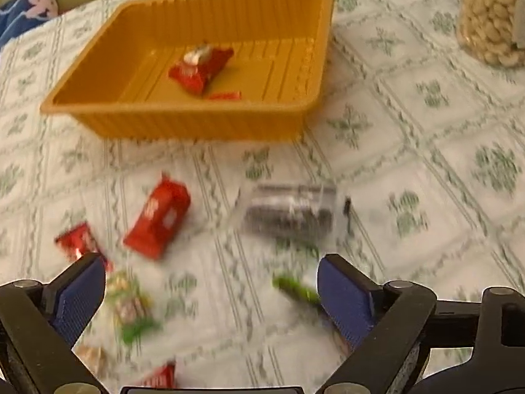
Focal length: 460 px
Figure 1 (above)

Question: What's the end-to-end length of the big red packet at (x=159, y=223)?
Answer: 65mm

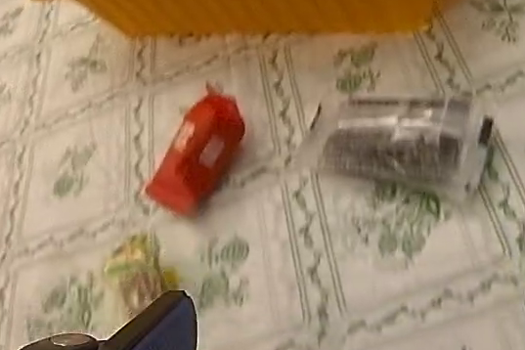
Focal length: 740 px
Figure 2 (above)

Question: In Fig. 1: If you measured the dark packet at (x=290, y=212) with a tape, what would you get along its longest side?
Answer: 85mm

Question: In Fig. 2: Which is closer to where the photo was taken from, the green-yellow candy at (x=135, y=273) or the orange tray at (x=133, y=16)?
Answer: the green-yellow candy

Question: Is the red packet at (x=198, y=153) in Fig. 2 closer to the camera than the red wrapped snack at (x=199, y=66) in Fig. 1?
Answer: yes

